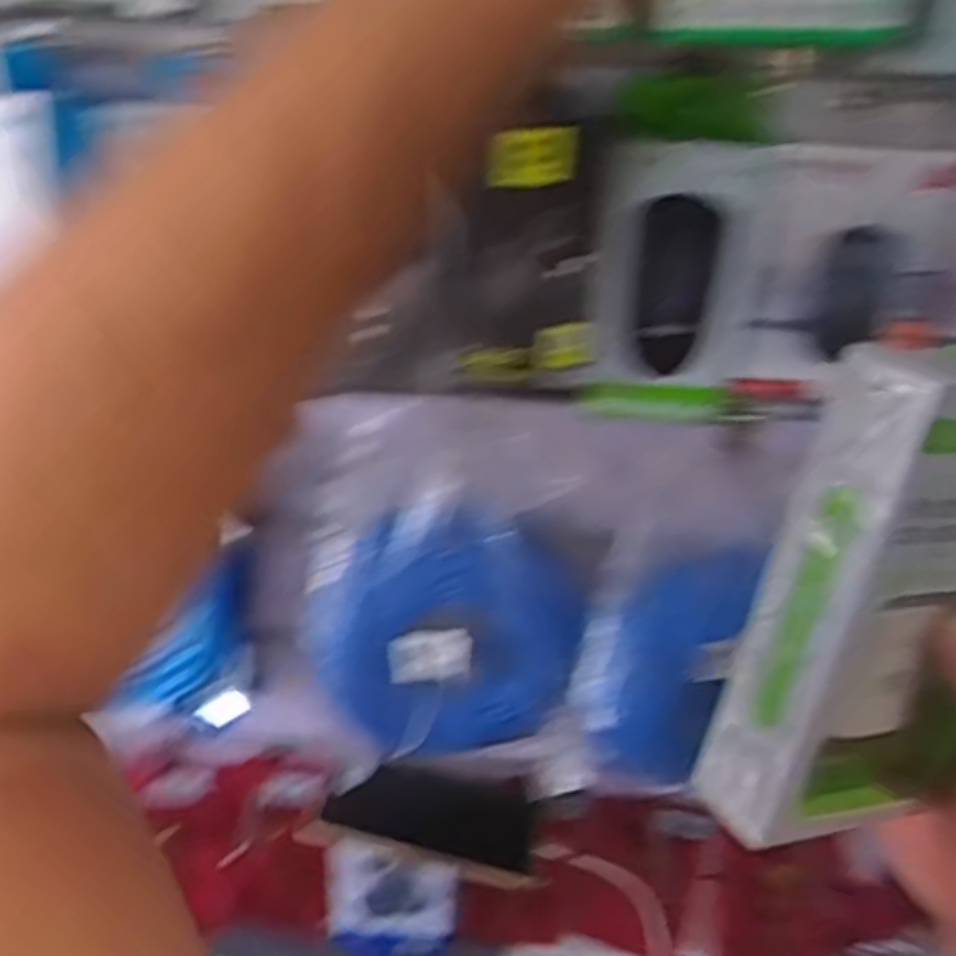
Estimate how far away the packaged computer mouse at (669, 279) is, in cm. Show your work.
Opposite edges: (704, 141), (664, 417)
Actual size ≈ 15.1 cm
Size in pixels = sqrt((704 - 664)^2 + (417 - 141)^2) = 279 px
Focal length ≈ 930 px
Distance = focal length * actual size / size in pixels = 930 * 15.1 / 279 = 50.3 cm
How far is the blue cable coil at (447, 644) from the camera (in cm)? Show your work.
Opposite edges: (309, 614), (585, 614)
Actual size ≈ 18.0 cm
Size in pixels = 585 - 309 = 276 px
Distance = focal length * actual size / size in pixels = 930 * 18.0 / 276 = 60.7 cm
